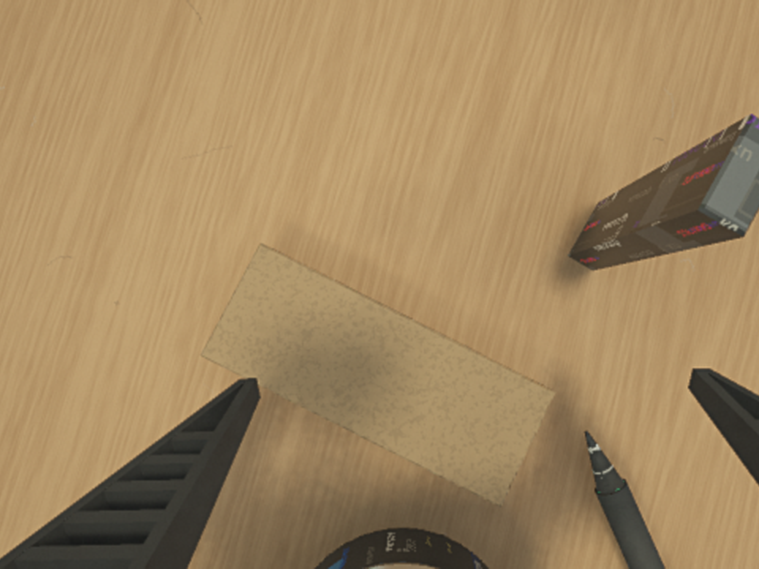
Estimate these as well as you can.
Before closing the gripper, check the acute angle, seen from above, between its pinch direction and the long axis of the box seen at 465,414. About 28 deg.
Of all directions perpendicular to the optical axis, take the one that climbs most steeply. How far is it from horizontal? About 5 deg.
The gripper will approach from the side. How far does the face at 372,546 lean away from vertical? About 0 deg.
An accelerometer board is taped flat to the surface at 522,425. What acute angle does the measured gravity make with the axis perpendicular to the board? About 0 deg.
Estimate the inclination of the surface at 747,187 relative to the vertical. About 90 deg.
